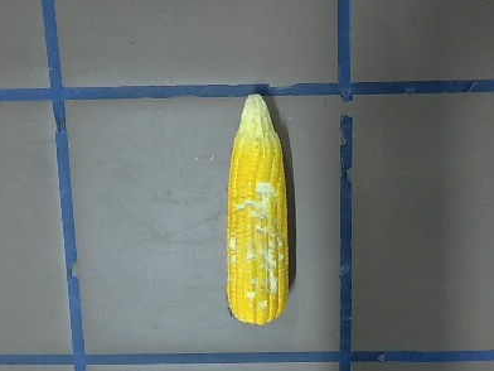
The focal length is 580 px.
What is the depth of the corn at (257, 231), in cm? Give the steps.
Actual size ≈ 18.6 cm
Endpoints: (257, 95), (257, 323)
Size in pixels = 323 - 95 = 228 px
Depth = focal length * actual size / size in pixels = 580 * 18.6 / 228 = 47.3 cm
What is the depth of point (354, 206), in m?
0.500
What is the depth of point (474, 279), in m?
0.511
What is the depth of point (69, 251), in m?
0.511
